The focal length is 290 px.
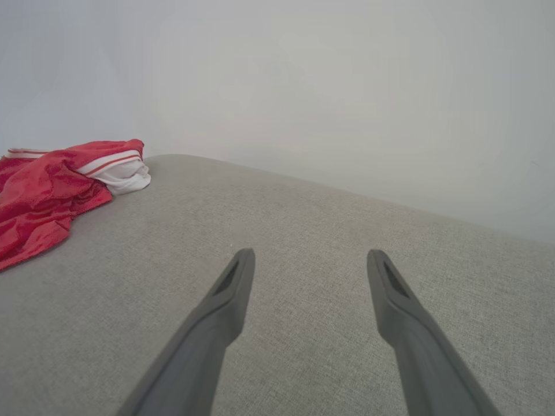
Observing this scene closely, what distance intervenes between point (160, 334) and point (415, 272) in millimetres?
215

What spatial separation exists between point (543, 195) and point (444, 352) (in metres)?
0.495

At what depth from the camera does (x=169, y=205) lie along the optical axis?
1.303 ft

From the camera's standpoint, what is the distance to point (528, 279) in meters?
0.227

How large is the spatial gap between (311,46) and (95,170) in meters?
0.391

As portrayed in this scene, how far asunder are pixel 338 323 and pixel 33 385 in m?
0.228

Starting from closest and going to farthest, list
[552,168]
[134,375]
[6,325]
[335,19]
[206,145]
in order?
[134,375]
[6,325]
[552,168]
[335,19]
[206,145]

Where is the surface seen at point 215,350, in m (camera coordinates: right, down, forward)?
(-0.016, 0.037, 0.077)

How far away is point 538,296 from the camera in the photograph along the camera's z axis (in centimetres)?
21.1

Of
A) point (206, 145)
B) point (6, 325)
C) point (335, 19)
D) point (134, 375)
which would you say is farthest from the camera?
point (206, 145)

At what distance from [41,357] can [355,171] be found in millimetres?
508

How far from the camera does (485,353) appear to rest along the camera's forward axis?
0.178 metres

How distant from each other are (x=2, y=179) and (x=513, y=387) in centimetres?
66.9

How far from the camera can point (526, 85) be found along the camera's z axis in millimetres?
349

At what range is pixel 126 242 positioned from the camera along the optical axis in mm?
336

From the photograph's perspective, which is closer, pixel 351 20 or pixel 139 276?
pixel 139 276

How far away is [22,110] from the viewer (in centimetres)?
76.4

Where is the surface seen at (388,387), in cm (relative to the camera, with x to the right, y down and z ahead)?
(6.9, 11.1, 17.1)

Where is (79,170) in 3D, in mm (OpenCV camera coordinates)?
(-258, -49, 400)

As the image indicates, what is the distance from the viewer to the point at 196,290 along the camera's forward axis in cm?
25.9

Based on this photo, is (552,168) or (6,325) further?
(552,168)

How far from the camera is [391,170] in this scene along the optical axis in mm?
518

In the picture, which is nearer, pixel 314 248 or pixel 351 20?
pixel 314 248
